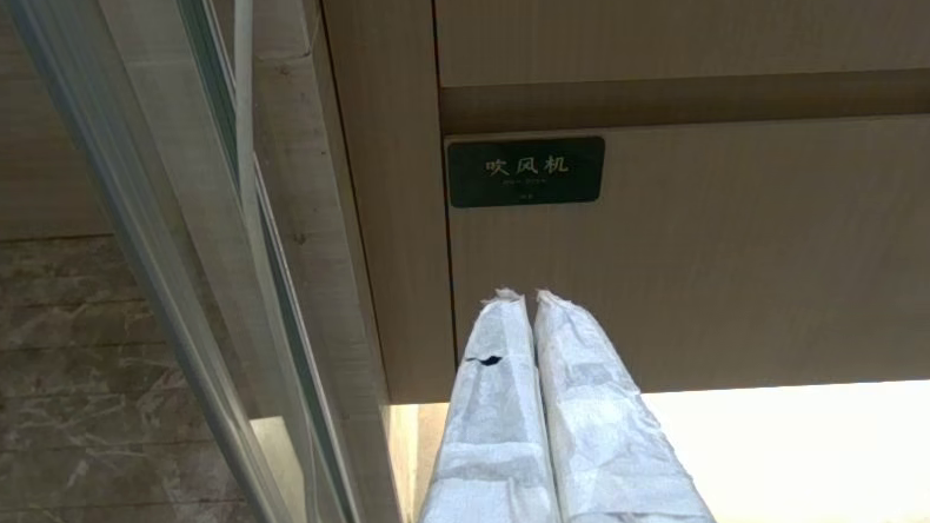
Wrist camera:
Actual length of the small black label, please.
Options: 9.9 cm | 2.6 cm | 5.0 cm
Answer: 9.9 cm
Determine whether the small black label is narrower than 7 cm.
Options: No | Yes
Answer: Yes
